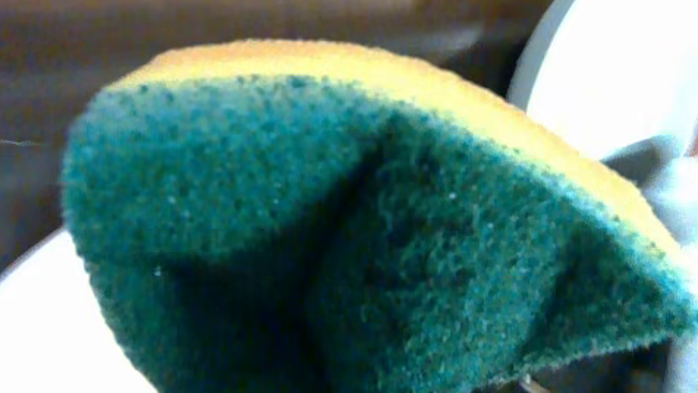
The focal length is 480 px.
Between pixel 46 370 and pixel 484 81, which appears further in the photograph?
pixel 484 81

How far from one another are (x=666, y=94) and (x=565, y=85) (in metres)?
0.108

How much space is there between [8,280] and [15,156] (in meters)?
0.035

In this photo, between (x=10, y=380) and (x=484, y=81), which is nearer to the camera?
(x=10, y=380)

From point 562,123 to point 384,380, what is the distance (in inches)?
8.89

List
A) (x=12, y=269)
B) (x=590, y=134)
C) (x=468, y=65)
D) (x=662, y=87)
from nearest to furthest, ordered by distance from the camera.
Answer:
(x=12, y=269)
(x=468, y=65)
(x=590, y=134)
(x=662, y=87)

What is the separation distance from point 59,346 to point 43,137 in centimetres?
6.3

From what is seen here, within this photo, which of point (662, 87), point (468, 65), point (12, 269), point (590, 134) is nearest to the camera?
point (12, 269)

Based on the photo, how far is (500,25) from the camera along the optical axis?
0.753 feet

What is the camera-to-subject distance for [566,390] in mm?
158

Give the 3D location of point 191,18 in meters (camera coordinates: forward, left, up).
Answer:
(0.156, 0.050, 0.057)

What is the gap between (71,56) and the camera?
13.9cm

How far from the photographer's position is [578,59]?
24.5 cm

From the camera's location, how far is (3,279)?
137 mm

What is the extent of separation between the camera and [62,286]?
0.466ft

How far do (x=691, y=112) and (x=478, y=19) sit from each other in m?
0.181

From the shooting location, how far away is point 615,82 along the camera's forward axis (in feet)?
0.896

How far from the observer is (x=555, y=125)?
24.8 cm

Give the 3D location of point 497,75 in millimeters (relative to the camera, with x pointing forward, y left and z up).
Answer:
(233, -74, 59)

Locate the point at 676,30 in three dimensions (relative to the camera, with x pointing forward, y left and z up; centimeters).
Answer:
(27.5, -19.5, 9.9)

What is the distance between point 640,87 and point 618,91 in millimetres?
24

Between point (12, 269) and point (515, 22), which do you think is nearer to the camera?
point (12, 269)

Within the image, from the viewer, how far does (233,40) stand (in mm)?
163
